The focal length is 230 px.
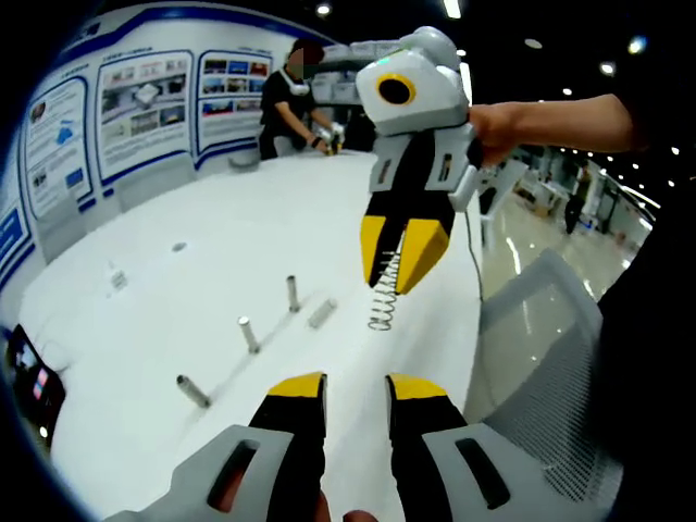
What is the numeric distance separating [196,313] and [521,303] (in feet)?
1.608

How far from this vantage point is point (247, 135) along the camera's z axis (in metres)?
2.069

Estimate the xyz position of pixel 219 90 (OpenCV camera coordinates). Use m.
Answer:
(-1.283, -1.701, 1.461)

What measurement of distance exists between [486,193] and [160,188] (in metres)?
1.729

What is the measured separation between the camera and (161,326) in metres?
0.247

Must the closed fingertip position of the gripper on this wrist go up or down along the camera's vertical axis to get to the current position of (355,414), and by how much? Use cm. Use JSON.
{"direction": "down", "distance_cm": 9.4}

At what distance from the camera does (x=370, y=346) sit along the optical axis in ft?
0.915

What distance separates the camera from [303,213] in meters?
0.586

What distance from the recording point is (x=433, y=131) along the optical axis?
0.147 meters

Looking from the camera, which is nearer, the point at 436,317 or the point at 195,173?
the point at 436,317

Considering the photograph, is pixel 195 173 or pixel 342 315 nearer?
pixel 342 315

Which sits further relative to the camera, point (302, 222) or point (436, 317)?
point (302, 222)

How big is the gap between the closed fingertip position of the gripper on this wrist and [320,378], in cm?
2.8

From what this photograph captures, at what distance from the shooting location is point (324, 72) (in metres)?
2.101

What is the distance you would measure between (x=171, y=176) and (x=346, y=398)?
3.661 ft

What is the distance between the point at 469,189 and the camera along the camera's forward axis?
5.08 inches

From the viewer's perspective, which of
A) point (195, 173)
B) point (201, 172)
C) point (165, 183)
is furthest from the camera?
point (201, 172)

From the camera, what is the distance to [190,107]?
4.310 ft

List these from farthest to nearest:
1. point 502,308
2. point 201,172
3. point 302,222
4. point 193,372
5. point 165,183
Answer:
point 201,172 → point 165,183 → point 302,222 → point 502,308 → point 193,372

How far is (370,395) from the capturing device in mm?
223

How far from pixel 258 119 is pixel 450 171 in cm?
277.0

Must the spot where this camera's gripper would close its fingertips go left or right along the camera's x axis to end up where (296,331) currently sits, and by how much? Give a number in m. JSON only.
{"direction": "left", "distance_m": 0.076}

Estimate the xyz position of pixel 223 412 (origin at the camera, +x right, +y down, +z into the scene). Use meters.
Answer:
(-0.136, 0.154, 0.180)

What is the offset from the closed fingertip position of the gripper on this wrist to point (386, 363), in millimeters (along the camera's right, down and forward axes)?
(38, 58, 143)

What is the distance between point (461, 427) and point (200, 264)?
45.9cm

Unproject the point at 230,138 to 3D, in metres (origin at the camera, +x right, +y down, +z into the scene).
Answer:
(-1.273, -1.338, 1.898)

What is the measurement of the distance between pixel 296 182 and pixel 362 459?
0.876 metres
